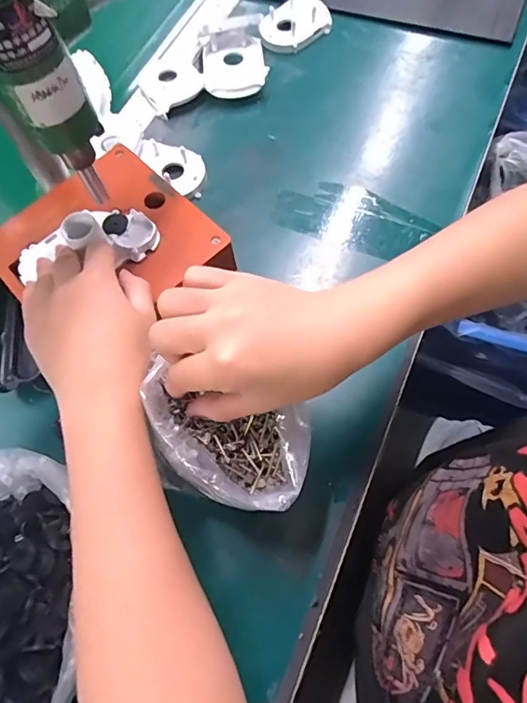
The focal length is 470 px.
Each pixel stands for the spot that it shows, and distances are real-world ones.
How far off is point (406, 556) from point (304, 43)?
0.54m

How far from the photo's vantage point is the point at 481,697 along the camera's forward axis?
18.8 centimetres

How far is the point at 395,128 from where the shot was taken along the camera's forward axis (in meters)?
0.49

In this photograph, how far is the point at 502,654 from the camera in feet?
0.63

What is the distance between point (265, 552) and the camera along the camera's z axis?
34.2 cm

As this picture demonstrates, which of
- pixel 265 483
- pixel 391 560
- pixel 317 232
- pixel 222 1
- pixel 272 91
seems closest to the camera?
pixel 265 483

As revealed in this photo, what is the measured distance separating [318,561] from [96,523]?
17.1 cm

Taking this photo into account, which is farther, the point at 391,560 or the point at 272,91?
the point at 272,91

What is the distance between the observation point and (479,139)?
485mm

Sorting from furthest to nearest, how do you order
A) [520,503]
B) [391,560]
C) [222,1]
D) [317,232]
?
[222,1] → [317,232] → [391,560] → [520,503]

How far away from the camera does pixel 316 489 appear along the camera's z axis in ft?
1.18

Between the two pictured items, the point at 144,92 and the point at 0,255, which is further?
the point at 144,92

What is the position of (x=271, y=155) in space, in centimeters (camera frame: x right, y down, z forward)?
(0.8, -20.5, 48.7)

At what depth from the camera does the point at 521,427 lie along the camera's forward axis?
567mm

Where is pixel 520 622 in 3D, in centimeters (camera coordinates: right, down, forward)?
(10.6, 11.2, 19.6)

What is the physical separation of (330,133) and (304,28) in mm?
158

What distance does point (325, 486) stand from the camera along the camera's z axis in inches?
14.17

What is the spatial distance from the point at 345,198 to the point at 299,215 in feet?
0.16

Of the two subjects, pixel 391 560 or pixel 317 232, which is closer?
pixel 391 560

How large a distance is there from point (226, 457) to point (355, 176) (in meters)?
0.32

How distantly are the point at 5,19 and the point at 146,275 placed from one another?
0.18 metres

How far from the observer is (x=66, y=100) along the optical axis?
25.5 centimetres

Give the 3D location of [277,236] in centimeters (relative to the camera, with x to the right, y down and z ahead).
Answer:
(1.3, -11.1, 45.1)
